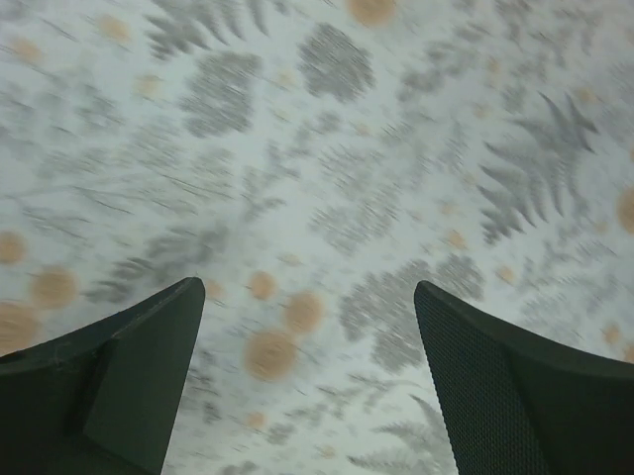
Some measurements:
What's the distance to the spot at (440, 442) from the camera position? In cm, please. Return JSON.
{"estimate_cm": 33.2}
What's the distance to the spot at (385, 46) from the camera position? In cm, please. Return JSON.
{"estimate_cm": 30.8}
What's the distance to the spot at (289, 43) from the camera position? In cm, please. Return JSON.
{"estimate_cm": 29.2}
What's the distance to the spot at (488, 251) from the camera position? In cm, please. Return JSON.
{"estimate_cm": 33.4}
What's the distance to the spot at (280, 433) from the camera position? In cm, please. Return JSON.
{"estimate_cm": 30.3}
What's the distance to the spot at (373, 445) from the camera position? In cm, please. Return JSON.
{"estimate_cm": 31.9}
